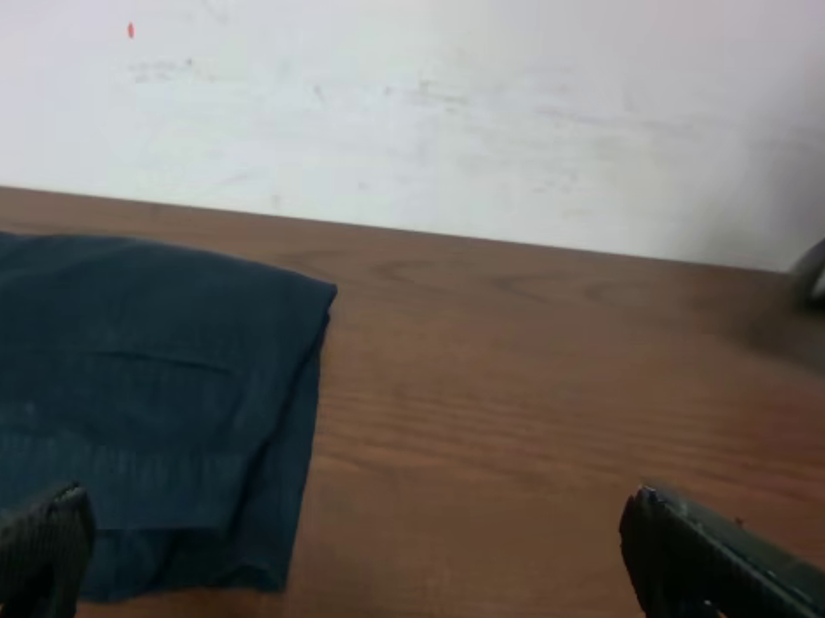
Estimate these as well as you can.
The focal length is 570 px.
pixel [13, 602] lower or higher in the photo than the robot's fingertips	lower
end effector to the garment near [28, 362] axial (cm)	18
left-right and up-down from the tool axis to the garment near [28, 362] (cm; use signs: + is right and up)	(-17, -8)
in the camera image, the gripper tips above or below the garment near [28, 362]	below
